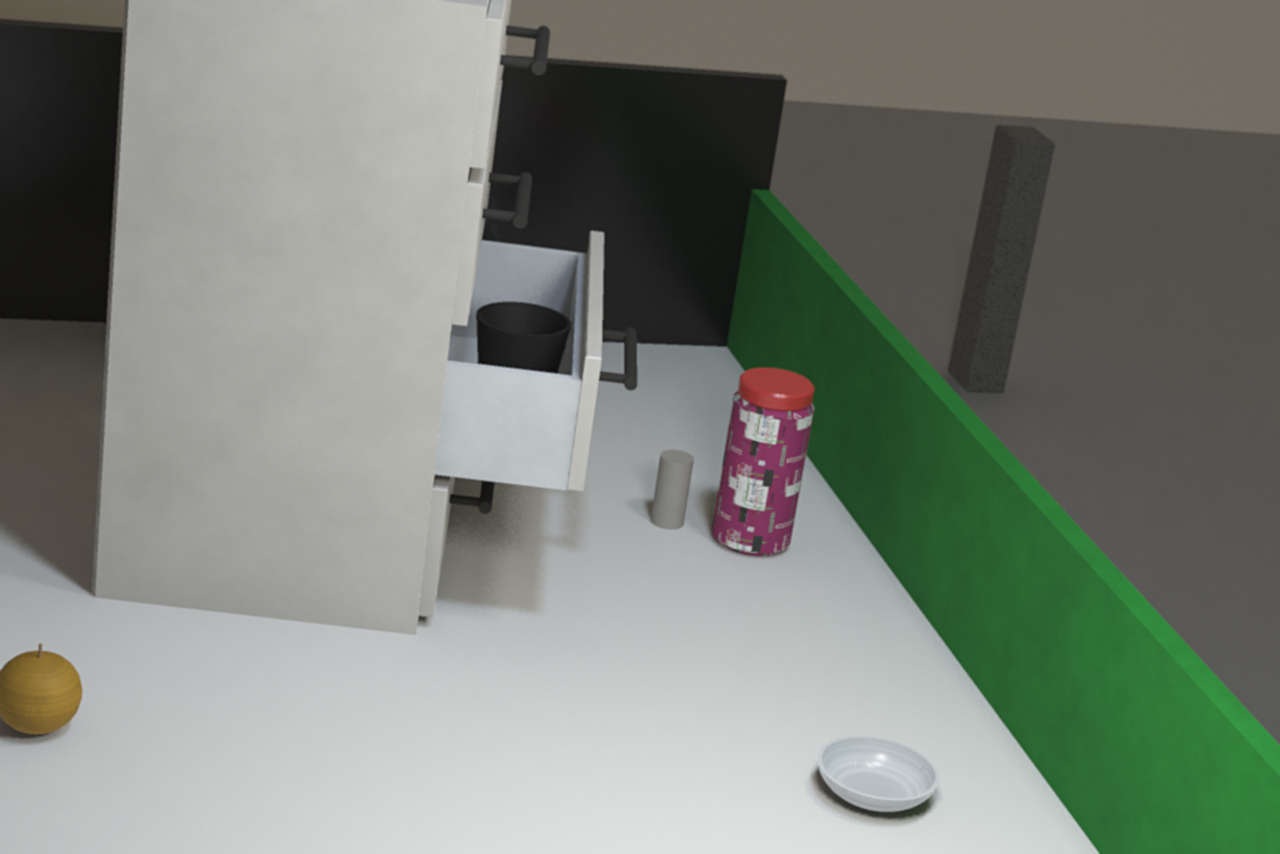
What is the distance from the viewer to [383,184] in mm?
1769

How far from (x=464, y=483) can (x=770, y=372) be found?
0.30 m

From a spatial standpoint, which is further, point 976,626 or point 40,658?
point 976,626

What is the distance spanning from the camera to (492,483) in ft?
6.64

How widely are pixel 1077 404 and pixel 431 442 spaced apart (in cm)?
313.5

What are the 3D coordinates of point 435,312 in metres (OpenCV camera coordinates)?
(-0.152, -0.085, 1.807)

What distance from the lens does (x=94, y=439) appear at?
2.17 m

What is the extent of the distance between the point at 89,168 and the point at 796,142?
13.500 feet

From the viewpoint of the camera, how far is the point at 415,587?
1893mm

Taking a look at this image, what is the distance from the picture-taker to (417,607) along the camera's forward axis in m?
1.90

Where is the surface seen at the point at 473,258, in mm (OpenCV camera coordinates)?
(-124, -125, 1805)

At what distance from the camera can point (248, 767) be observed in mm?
1695

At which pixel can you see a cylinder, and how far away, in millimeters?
(672, 489), 2142 millimeters

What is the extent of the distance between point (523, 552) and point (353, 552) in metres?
0.23

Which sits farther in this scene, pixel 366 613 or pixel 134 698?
pixel 366 613

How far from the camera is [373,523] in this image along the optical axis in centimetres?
187.2

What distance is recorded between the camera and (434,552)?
189.6 cm

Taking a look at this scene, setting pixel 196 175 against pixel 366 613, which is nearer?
pixel 196 175
